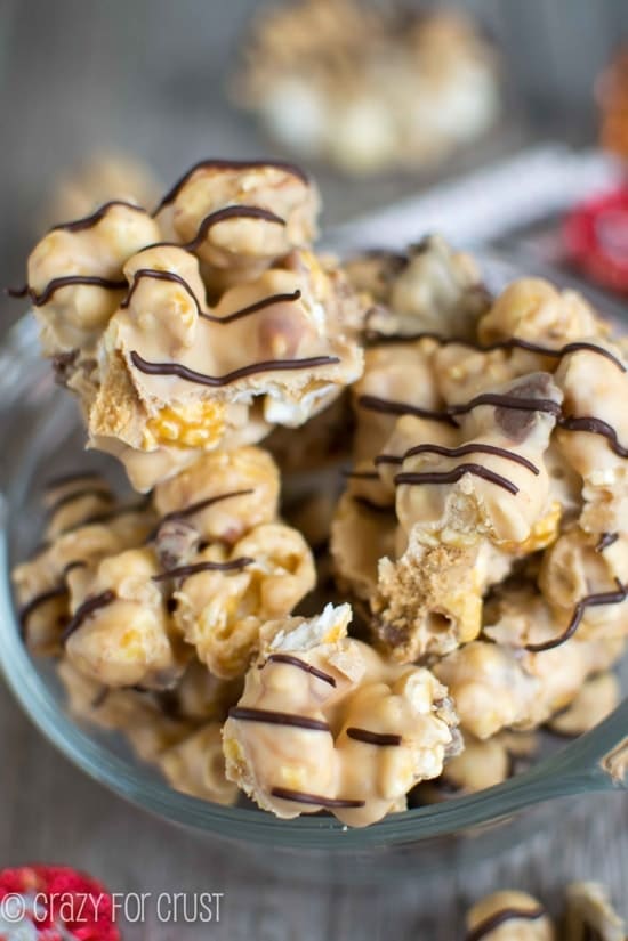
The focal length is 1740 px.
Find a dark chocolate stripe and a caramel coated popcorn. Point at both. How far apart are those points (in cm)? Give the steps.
Dark chocolate stripe: pixel (230, 375), depth ≈ 34.8 cm
Caramel coated popcorn: pixel (196, 317), depth ≈ 34.6 cm
Gap in the image plane ≈ 1.3 cm
Depth gap = 34.8 - 34.6 = 0.2 cm
Straight-line distance = √(gap in the image plane² + depth gap²) = √(1.3² + 0.2²) = 1.3 cm
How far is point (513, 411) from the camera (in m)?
0.343
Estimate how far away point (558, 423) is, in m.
0.347
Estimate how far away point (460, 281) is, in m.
0.391
